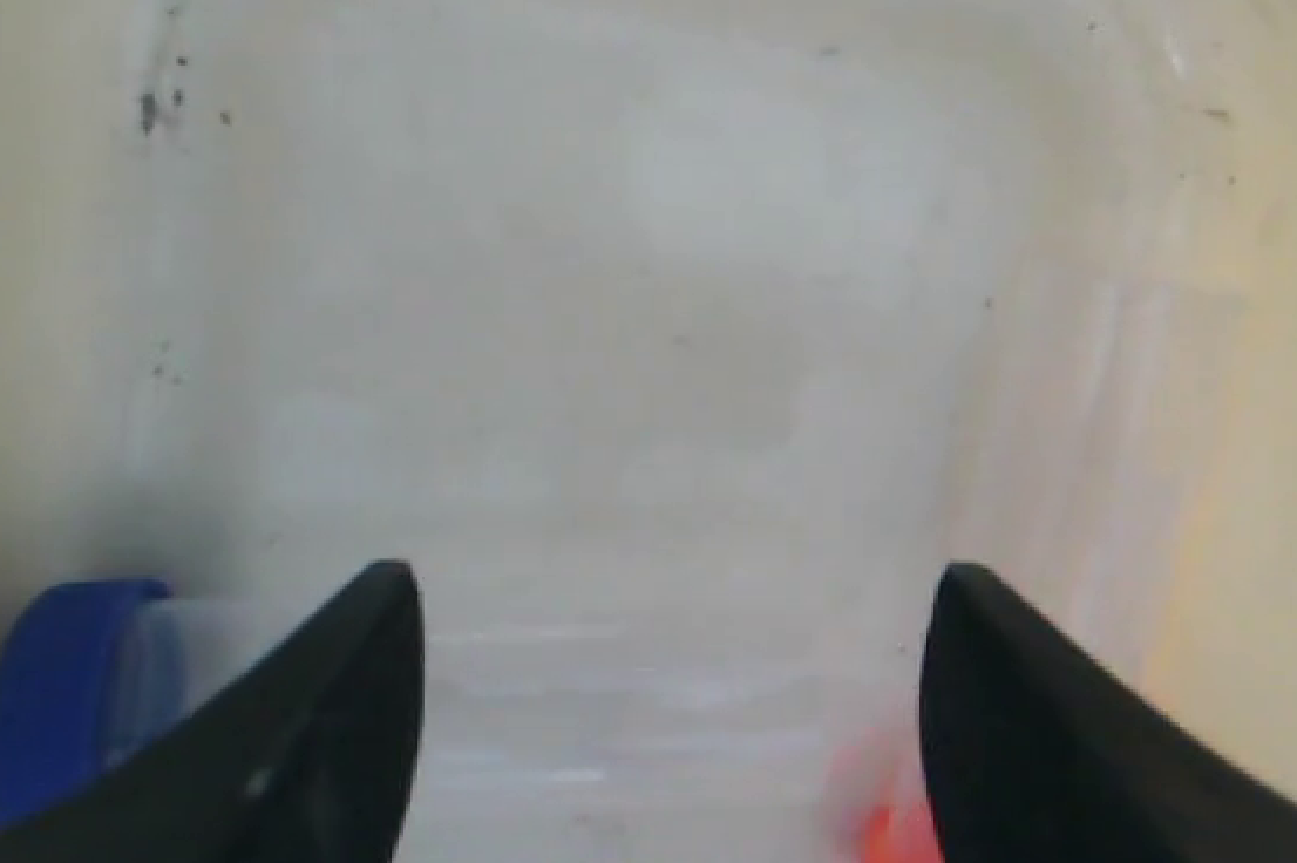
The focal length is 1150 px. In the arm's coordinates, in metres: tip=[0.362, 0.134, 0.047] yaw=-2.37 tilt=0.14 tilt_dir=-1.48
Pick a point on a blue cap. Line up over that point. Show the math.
Blue cap: pixel (52, 671)
Spot straight below the gripper: (652, 488)
Offset right in the picture ≈ -0.072 m
Offset up in the picture ≈ -0.014 m
Picture right, in the arm's axes = (cos(yaw), sin(yaw)) = (cos(-2.37), sin(-2.37)) = (-0.717, -0.697)
Picture up, in the arm's axes = (-sin(yaw), cos(yaw)) = (0.697, -0.717)
Move = offset right · picture right + offset up · picture up = -0.072 · (-0.717, -0.697) + (-0.014) · (0.697, -0.717) = (0.042, 0.060) m
New position = tip + move = (0.362, 0.134) + (0.042, 0.060) = (0.404, 0.194) m
Length of the move = √(0.042² + 0.060²) = 0.073 m
Lined up already (within 0.02 m)? 0.073 ≥ 0.02, so no
